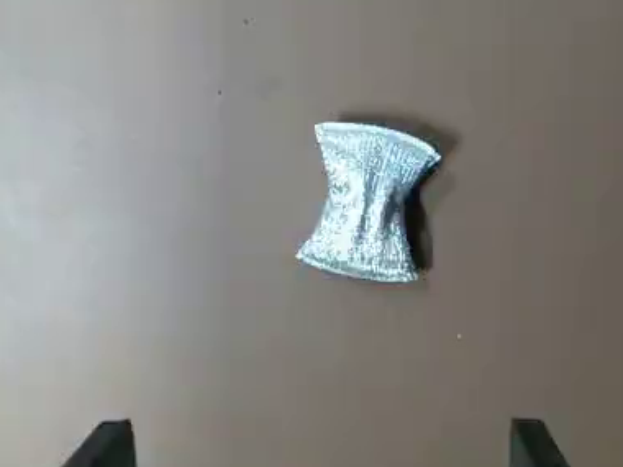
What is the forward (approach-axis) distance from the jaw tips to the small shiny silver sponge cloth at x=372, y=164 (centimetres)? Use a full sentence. The fingertips would come level with the small shiny silver sponge cloth at x=372, y=164 after a forward move of 31.9 centimetres.
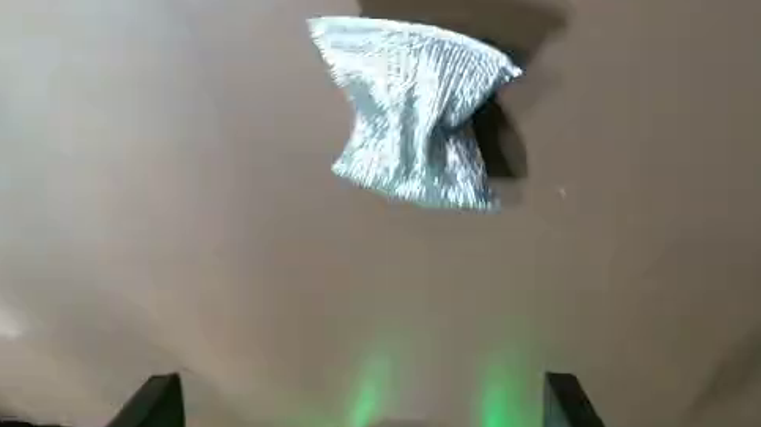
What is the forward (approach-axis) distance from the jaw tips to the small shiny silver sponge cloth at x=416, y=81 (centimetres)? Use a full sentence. The fingertips would come level with the small shiny silver sponge cloth at x=416, y=81 after a forward move of 15.5 centimetres.
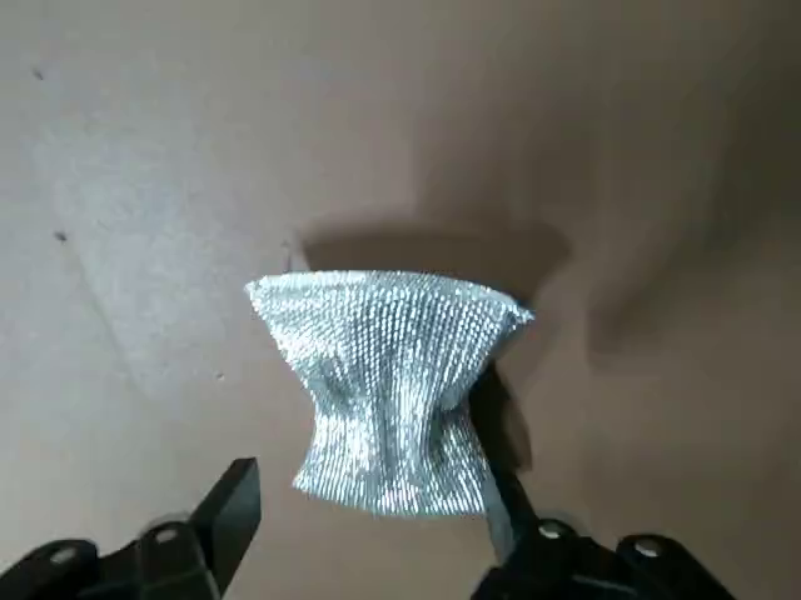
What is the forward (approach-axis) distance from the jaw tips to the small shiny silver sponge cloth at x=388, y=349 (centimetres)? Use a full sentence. The fingertips would come level with the small shiny silver sponge cloth at x=388, y=349 after a forward move of 0.6 centimetres.
